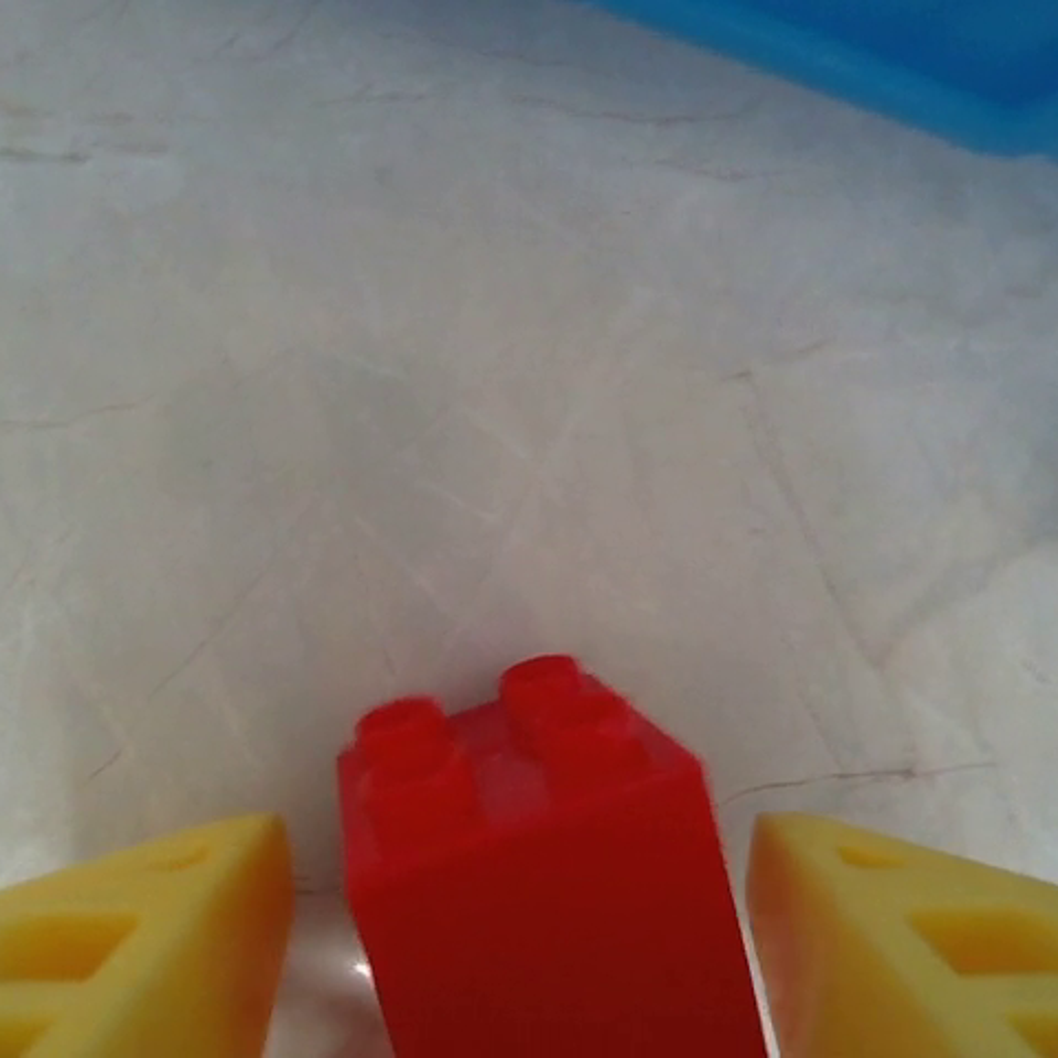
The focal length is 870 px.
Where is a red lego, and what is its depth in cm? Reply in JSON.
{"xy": [541, 902], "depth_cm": 7.3}
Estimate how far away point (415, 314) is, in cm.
9.6
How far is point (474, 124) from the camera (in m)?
0.10
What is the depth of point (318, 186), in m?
0.09
